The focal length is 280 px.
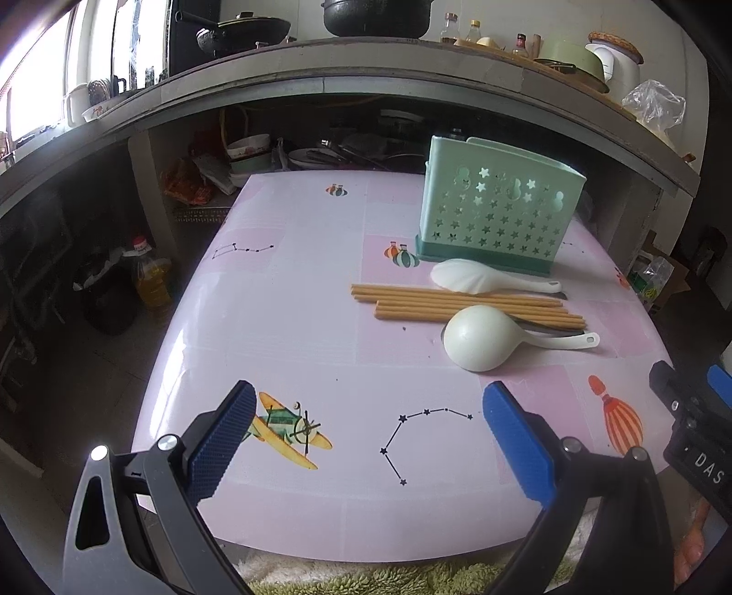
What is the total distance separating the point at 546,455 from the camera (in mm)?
61

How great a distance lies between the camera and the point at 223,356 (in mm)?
208

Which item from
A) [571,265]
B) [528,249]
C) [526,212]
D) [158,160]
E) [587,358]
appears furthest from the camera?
[158,160]

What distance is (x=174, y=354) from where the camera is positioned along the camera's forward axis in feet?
0.666

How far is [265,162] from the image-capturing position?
2.398 feet

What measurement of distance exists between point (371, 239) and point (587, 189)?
721 millimetres

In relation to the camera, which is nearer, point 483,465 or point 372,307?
point 483,465

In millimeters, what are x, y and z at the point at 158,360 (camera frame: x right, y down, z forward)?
(-185, 47, 198)

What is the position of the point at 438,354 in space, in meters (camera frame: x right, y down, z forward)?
(0.058, 0.038, 0.221)

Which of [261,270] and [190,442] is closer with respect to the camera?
[190,442]

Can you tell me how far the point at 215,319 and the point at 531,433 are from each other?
0.254 m

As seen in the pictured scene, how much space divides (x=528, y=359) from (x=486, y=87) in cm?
45.7

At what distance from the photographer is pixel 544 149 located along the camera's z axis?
74.1 centimetres

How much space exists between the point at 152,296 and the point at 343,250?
0.782m

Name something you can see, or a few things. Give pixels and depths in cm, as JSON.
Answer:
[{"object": "table", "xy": [284, 321], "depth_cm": 24.0}]

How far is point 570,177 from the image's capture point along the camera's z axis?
0.219 metres

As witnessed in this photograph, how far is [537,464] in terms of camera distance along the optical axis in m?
0.062

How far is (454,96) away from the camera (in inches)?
15.95
